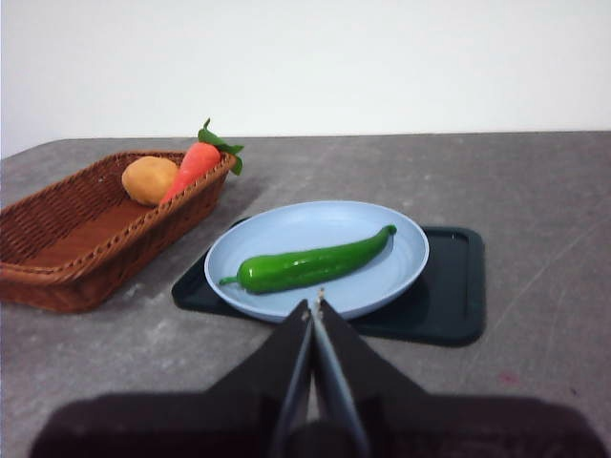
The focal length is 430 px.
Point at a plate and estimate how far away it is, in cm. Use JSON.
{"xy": [326, 223], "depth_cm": 46.8}
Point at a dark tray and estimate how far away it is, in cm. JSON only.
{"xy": [440, 310], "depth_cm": 33.5}
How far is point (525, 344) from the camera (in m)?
0.301
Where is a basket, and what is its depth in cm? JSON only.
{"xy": [77, 238], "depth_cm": 49.5}
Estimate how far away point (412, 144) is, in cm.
69.6
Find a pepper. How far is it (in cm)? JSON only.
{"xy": [296, 269], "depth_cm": 36.3}
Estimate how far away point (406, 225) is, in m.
0.413
